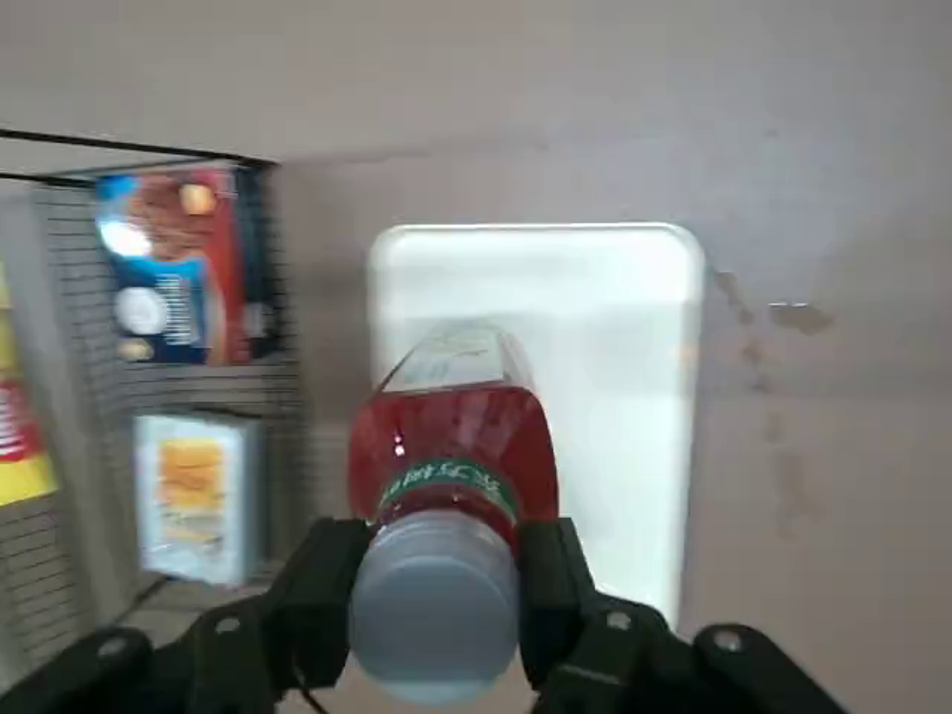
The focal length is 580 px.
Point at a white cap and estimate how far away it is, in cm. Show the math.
Pixel: (435, 598)
Endpoints: (351, 607), (516, 607)
Apparent size = 516 − 351 = 165 px
Real size ≈ 3.3 cm
Distance from the camera = focal length × real size ÷ apparent size = 580 × 3.3 ÷ 165 = 11.6 cm
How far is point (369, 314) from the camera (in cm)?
50.8
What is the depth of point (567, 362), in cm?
48.8
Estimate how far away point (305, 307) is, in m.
0.517
